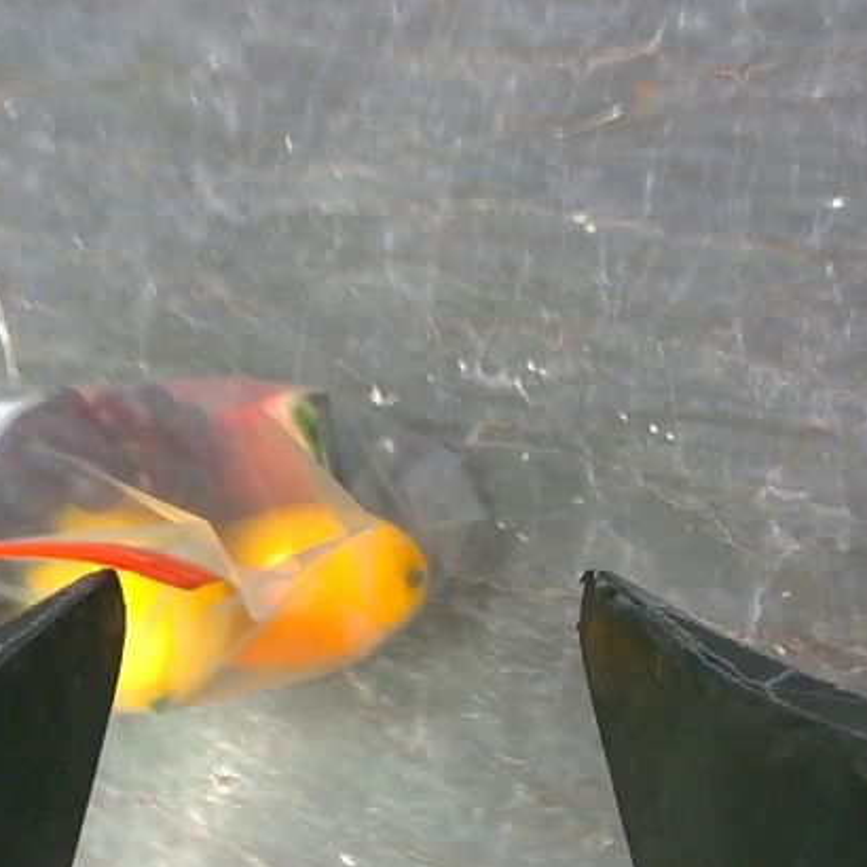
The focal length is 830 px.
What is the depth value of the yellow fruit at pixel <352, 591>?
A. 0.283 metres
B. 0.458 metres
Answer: A.
